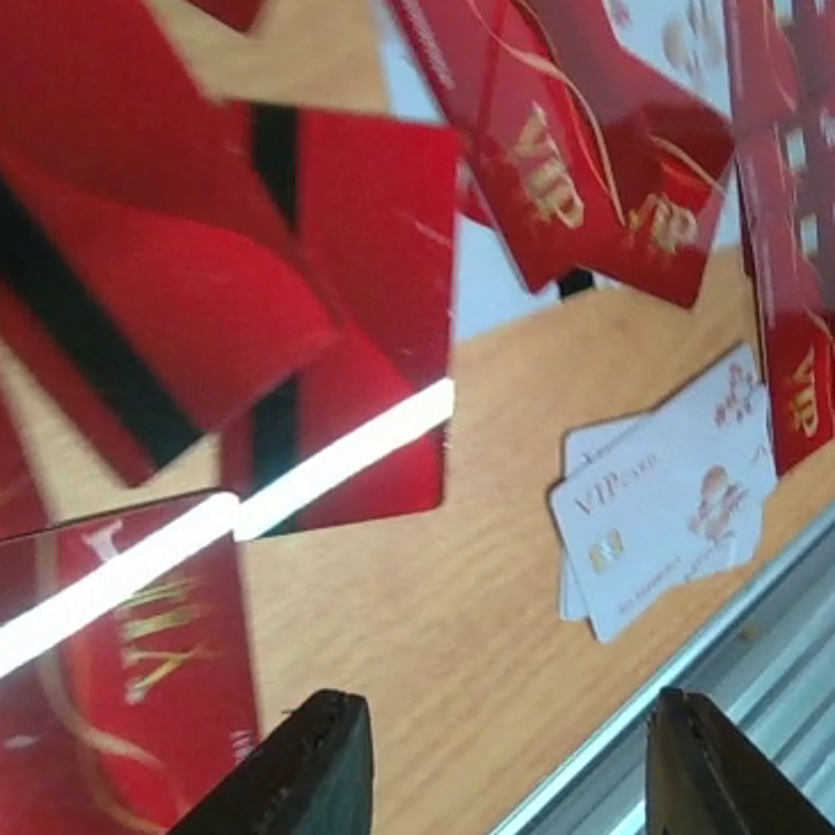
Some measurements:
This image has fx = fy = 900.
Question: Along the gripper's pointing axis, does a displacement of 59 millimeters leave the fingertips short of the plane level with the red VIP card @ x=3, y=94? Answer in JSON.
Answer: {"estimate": true}

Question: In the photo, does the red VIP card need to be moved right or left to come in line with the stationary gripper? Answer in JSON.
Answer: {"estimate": "right"}

